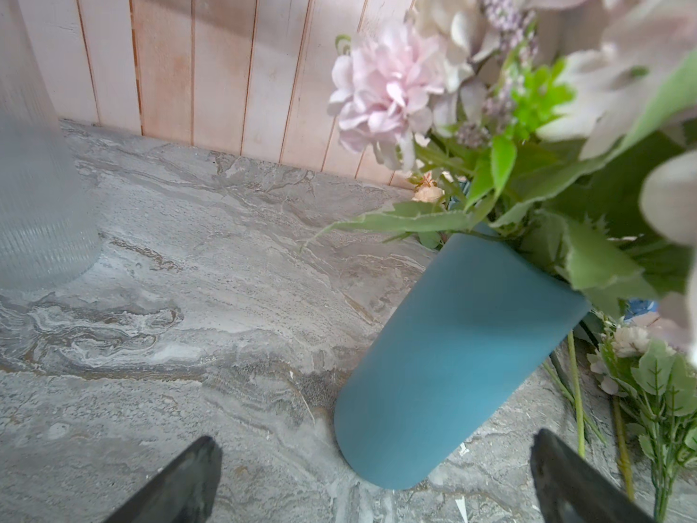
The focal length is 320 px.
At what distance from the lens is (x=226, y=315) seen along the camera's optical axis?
0.320 m

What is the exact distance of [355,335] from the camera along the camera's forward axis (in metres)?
0.350

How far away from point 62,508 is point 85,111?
1.543 feet

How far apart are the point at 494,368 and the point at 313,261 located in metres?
0.283

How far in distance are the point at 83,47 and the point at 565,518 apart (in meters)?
0.608

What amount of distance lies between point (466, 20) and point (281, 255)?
0.337 m

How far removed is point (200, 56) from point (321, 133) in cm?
19.5

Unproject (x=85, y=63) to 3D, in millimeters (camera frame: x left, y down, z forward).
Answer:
(334, -237, 441)

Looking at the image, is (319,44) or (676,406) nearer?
(676,406)

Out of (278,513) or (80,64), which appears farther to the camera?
(80,64)

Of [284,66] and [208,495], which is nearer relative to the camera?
[208,495]

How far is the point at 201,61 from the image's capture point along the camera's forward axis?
0.464m

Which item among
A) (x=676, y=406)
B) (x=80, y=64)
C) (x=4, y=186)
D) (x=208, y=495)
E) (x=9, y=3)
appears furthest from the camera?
(x=80, y=64)

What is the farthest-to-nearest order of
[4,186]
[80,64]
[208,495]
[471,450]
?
[80,64]
[471,450]
[4,186]
[208,495]

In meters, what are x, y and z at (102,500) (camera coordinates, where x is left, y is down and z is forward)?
(0.152, 0.139, 0.207)

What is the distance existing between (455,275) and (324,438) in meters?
0.190

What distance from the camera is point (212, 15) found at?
0.436 m

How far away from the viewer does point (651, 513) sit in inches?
12.25

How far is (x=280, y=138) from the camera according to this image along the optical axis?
55.5 centimetres

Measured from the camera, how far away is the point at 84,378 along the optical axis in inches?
9.85

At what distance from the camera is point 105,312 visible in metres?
0.289

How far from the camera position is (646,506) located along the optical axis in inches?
12.41

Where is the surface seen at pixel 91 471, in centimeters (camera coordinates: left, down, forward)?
(16.4, 12.7, 21.5)
